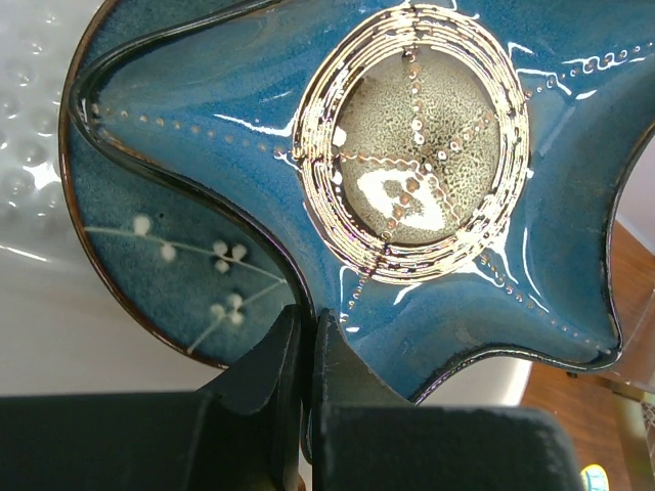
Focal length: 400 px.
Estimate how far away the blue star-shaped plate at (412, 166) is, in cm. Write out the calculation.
Real size ≈ 20.1 cm
Opposite edges: (116, 200), (616, 200)
Apparent size = 616 - 116 = 500 px
Depth = focal length · real size / apparent size = 400 · 20.1 / 500 = 16.1 cm
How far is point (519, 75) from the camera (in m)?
0.154
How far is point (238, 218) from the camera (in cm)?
11.9
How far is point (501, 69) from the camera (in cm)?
15.2
